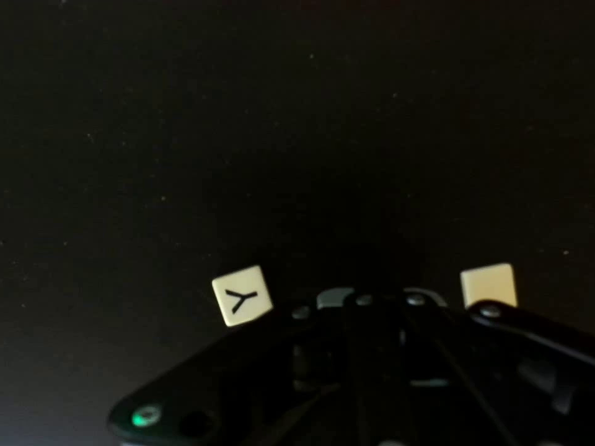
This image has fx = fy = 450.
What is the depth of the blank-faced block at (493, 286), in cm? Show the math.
Real span ≈ 2.1 cm
Endpoints: (462, 291), (515, 283)
Apparent span = √((515 − 462)² + (291 − 283)²) = 54 px
Depth = focal length × real span ÷ apparent span = 450 × 2.1 ÷ 54 = 17.5 cm
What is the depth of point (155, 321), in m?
0.173
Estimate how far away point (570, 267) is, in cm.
17.7
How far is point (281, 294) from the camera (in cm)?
17.3
